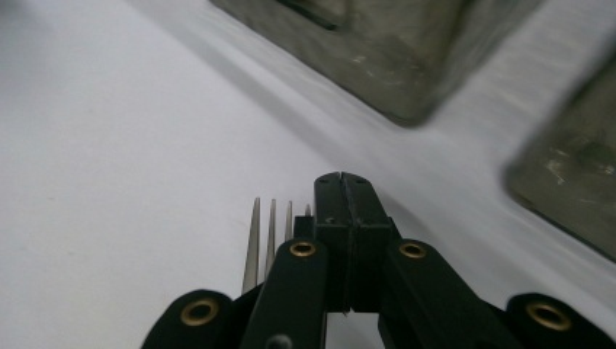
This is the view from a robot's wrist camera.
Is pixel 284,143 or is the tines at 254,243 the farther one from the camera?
Pixel 284,143

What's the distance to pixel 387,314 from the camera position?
7 cm

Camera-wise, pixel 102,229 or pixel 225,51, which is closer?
Pixel 102,229

